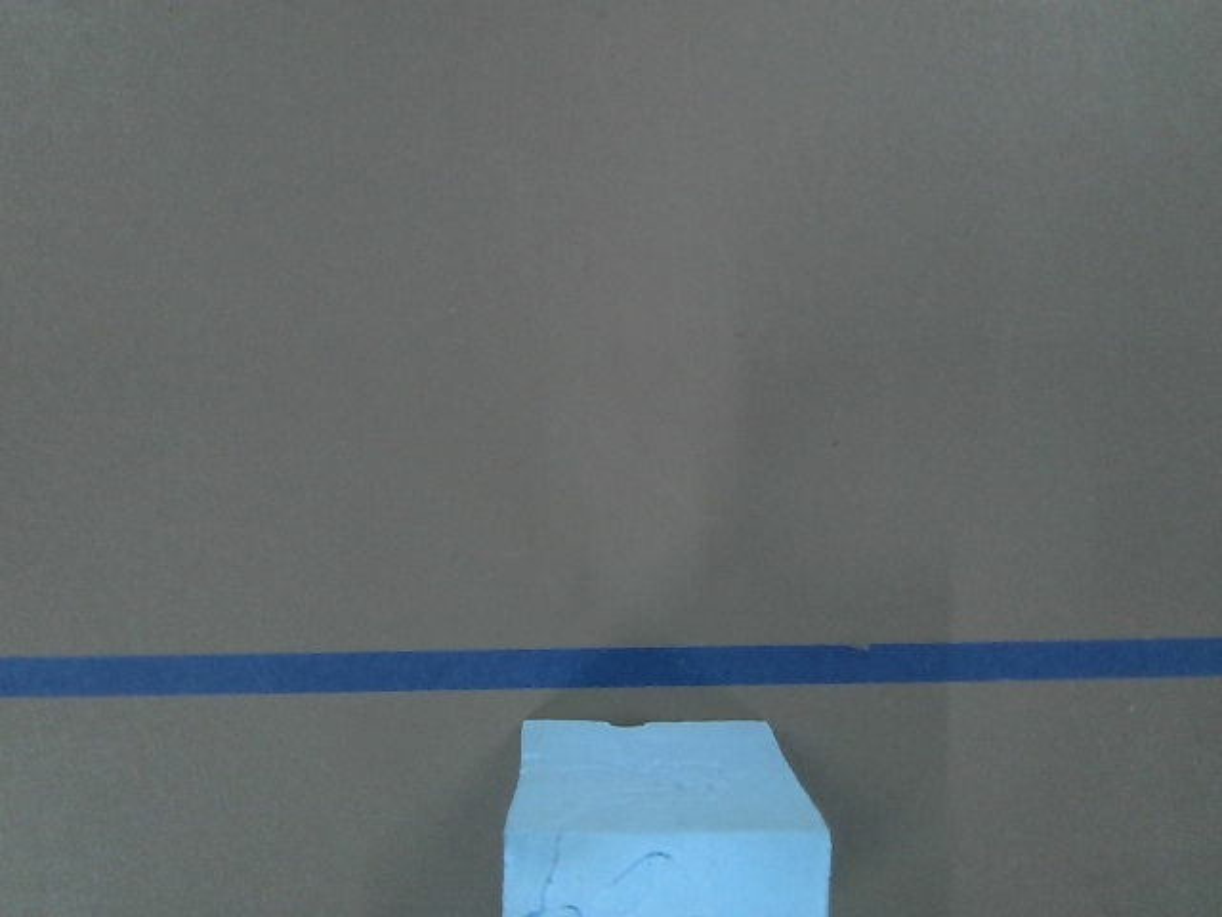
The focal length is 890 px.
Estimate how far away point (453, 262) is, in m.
0.211
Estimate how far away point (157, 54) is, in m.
0.206
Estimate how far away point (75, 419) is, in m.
0.212
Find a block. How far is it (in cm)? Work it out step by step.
Position in the image: (655, 820)
Endpoints: (508, 818), (821, 818)
Size in the image = 821 − 508 = 313 px
True size ≈ 5.9 cm
Distance = focal length × true size ÷ size in the image = 890 × 5.9 ÷ 313 = 16.8 cm
